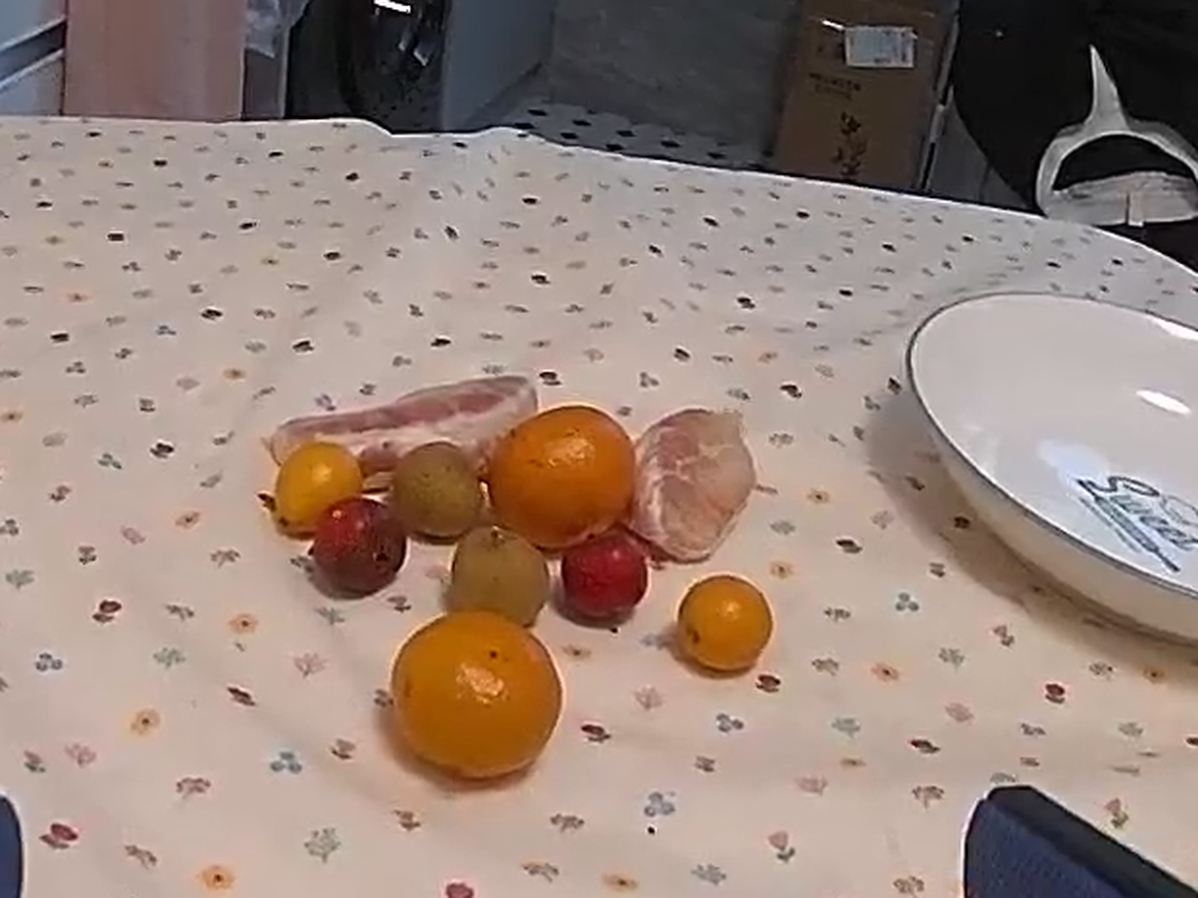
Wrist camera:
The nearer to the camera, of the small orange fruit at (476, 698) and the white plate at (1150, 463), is the small orange fruit.
